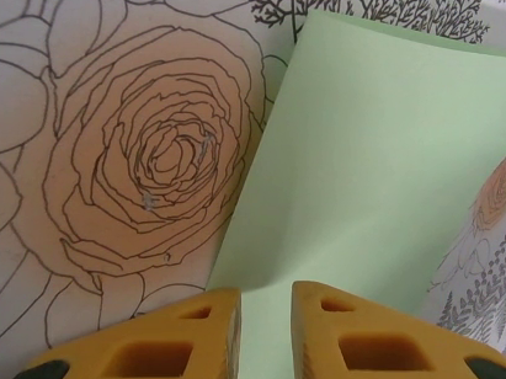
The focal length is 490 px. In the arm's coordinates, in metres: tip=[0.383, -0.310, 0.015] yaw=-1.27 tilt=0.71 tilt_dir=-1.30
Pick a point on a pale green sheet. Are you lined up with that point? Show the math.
Pale green sheet: pixel (395, 119)
Spot straight below the gripper: (252, 297)
Error right in the picture ≈ 0.037 m
Error up in the picture ≈ 0.028 m
Picture right, in the arm's axes = (cos(yaw), sin(yaw)) = (cos(-1.27), sin(-1.27)) = (0.296, -0.955)
Picture up, in the arm's axes = (-sin(yaw), cos(yaw)) = (0.955, 0.296)
Move = error right × picture right + error up × picture up = 0.037 × (0.296, -0.955) + 0.028 × (0.955, 0.296) = (0.038, -0.027) m
New position = tip + move = (0.383, -0.310) + (0.038, -0.027) = (0.421, -0.337) m
Length of the move = √(0.038² + (-0.027)²) = 0.047 m
Lined up (within 0.02 m)? 0.047 ≥ 0.02, so no
